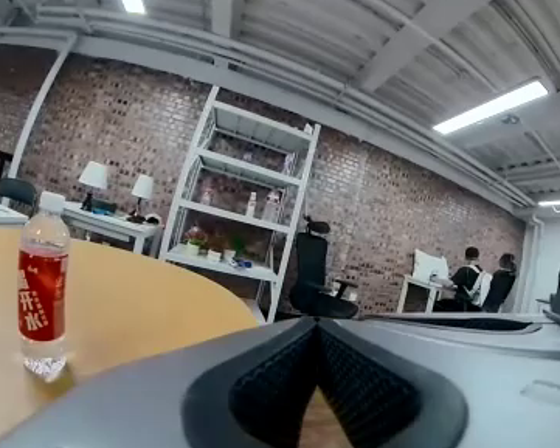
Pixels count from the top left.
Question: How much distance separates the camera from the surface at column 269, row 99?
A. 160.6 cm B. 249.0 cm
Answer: B. 249.0 cm

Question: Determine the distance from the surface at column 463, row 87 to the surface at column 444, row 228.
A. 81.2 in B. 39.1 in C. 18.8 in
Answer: A. 81.2 in

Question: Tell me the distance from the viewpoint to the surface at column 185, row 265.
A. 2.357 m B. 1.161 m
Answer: A. 2.357 m

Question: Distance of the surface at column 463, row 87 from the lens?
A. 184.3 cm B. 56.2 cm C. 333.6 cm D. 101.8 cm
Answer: A. 184.3 cm

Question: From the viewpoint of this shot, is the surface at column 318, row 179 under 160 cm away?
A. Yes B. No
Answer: B. No

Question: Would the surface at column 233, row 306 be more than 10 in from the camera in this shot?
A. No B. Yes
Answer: B. Yes

